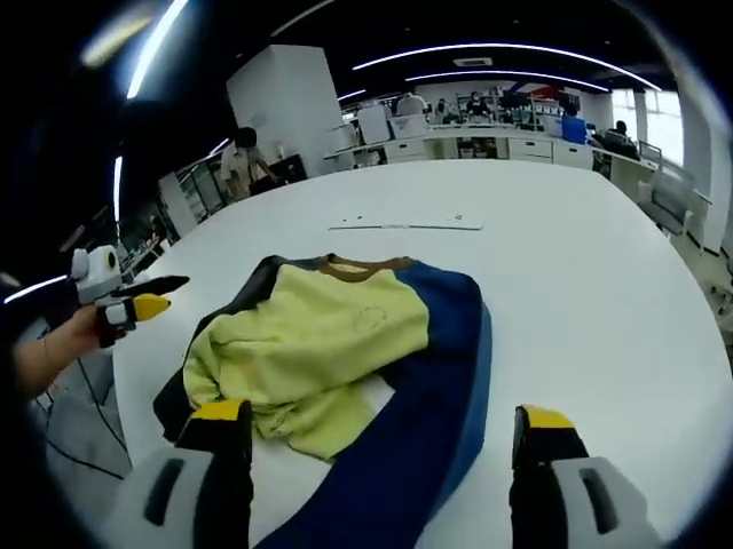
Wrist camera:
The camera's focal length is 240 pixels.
Between the strip located at (412, 224) and the garment located at (344, 343), how far is it?

288 millimetres

Measure how far the surface at (525, 310) and the surface at (408, 277) are from each other.

131 millimetres

Does the strip located at (412, 224) or the garment located at (344, 343) sit farther from the camera?

the strip

So how far away from us is the surface at (525, 310) in this picture?

210 millimetres

How far into the scene is the surface at (408, 277), counting from the camera?

266 millimetres

Which is the far one, the surface at (277, 101) or the surface at (409, 427)?

the surface at (277, 101)

